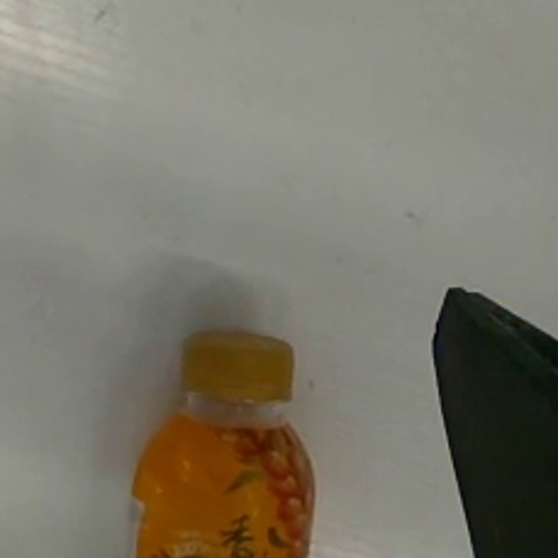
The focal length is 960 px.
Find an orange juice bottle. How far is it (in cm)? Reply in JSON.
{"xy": [222, 486], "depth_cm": 31.7}
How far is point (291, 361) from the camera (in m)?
0.337
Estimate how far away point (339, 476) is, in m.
0.379
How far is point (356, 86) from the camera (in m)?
0.365
